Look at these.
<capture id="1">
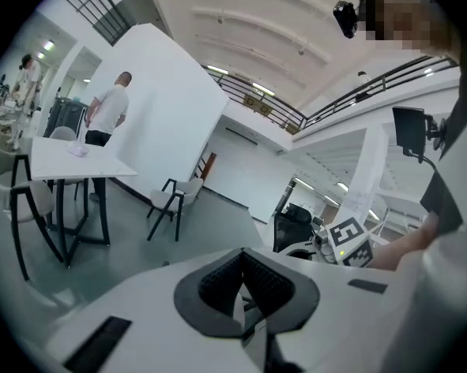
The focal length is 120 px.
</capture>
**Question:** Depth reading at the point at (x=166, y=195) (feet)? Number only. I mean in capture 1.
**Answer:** 4.5

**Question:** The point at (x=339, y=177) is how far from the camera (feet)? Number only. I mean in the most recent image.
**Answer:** 10.4

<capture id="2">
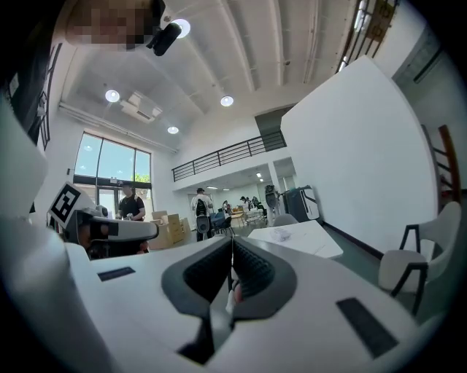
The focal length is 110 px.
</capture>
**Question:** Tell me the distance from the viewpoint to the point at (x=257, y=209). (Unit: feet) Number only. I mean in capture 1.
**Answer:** 15.0

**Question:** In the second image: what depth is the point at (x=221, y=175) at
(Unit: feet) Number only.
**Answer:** 16.7

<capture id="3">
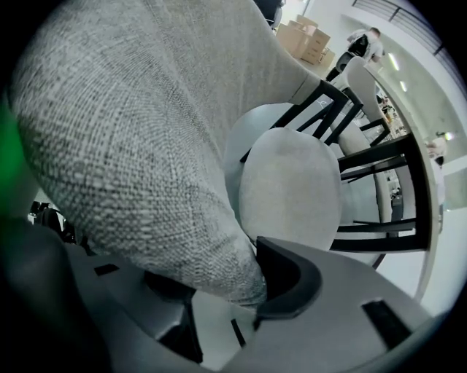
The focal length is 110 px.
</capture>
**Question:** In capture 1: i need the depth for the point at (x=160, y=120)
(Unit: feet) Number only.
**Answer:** 5.2

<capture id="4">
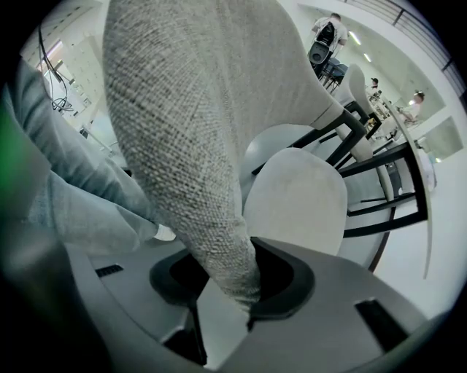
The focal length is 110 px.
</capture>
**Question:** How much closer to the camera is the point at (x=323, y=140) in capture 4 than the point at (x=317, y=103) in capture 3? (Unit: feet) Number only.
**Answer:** 0.5

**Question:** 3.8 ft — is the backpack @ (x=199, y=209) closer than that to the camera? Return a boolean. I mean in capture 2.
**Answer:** False

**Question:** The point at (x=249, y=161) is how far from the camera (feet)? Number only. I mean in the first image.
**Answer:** 13.9

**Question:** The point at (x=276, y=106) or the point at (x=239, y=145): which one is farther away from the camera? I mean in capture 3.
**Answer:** point at (x=276, y=106)

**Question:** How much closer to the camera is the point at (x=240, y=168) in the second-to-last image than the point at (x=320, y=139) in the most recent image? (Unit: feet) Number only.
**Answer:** 0.7

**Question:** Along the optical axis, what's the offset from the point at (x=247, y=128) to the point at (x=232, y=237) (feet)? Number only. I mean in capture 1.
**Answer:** -3.7

